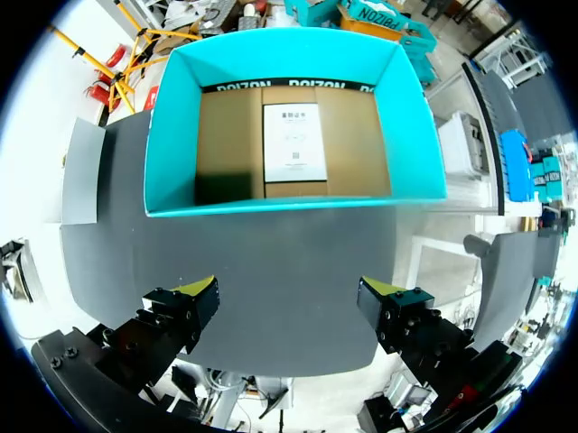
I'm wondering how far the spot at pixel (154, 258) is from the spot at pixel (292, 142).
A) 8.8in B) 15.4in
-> B
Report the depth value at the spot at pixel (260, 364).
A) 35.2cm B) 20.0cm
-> A
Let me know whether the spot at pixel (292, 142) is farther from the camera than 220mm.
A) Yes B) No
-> A
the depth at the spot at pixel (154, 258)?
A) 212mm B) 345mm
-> B
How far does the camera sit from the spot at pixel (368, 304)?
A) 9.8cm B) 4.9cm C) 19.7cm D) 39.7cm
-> A
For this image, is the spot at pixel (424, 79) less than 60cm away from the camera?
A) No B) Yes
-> B
